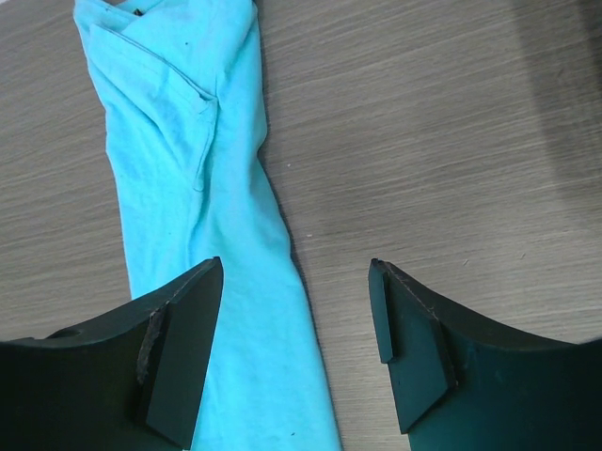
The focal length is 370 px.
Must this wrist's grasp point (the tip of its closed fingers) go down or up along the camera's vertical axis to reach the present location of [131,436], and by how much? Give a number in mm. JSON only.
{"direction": "down", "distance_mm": 27}

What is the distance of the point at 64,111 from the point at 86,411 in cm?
42.9

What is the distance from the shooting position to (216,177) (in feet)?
1.042

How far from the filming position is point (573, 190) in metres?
0.259

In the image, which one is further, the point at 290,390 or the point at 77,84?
the point at 77,84

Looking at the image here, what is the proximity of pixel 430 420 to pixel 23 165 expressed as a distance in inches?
19.23

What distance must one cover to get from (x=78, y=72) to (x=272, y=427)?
0.407 meters

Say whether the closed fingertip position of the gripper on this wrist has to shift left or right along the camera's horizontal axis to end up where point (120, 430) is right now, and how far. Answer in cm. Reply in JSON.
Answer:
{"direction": "left", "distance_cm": 3.4}

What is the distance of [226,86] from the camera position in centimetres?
30.8

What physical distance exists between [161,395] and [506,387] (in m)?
0.075

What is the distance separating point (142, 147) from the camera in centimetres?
35.2

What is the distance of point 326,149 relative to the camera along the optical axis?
12.23 inches

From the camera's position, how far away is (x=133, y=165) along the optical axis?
35.5cm

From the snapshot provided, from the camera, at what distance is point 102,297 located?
379 mm

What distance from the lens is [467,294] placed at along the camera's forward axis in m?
0.278

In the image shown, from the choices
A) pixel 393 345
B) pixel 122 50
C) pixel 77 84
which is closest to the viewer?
pixel 393 345

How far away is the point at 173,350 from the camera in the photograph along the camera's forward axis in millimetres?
96

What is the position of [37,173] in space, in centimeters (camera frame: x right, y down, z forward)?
(-29.6, -5.8, 40.6)

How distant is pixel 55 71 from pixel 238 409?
15.82 inches

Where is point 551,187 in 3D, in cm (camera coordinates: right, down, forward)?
(18.0, -2.7, 26.3)

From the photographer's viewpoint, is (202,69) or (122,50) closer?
(202,69)

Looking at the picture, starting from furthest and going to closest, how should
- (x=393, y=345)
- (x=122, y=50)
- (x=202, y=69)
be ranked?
(x=122, y=50)
(x=202, y=69)
(x=393, y=345)

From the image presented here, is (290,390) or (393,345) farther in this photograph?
(290,390)

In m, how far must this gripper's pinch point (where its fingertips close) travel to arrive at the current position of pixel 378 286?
0.033

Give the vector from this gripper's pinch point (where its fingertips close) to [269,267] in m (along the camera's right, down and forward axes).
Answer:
(-0.025, 0.018, 0.161)

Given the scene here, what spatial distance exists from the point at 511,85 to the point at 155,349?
0.972ft

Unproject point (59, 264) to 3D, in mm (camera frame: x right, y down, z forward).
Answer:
(-264, 43, 396)
